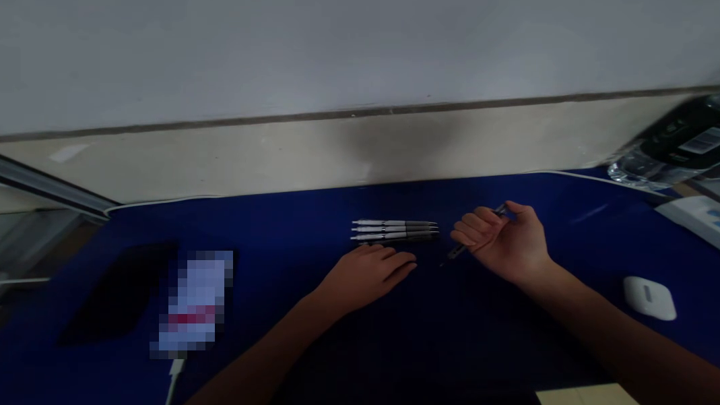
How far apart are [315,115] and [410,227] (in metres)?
0.27

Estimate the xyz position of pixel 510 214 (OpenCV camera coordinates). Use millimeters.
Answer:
(199, 22, 254)

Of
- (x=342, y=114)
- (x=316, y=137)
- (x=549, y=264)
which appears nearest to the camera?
(x=549, y=264)

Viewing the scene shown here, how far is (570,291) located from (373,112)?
372 millimetres

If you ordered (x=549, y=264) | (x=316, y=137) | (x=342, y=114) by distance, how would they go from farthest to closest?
(x=316, y=137) → (x=342, y=114) → (x=549, y=264)

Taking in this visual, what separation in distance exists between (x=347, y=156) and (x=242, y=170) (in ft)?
0.65

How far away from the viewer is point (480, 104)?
11.34 inches

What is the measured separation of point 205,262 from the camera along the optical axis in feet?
1.27

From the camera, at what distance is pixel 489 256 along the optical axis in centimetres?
24.1

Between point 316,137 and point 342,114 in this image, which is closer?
point 342,114

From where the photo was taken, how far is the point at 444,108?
29.4 cm

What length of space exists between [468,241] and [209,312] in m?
0.37

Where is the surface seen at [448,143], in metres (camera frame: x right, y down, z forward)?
(0.161, -0.143, 0.365)

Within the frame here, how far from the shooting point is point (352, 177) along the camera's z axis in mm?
430

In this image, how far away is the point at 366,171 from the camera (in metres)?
0.42

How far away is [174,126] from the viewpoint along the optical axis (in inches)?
13.35

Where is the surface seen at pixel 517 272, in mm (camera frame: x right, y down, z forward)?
(175, 103, 211)

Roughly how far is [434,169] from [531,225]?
225mm

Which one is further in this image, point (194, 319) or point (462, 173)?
point (462, 173)

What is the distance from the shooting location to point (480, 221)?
0.816 feet

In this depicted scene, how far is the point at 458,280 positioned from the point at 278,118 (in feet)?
1.30

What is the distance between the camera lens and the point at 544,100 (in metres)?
0.27

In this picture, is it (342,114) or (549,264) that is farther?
(342,114)
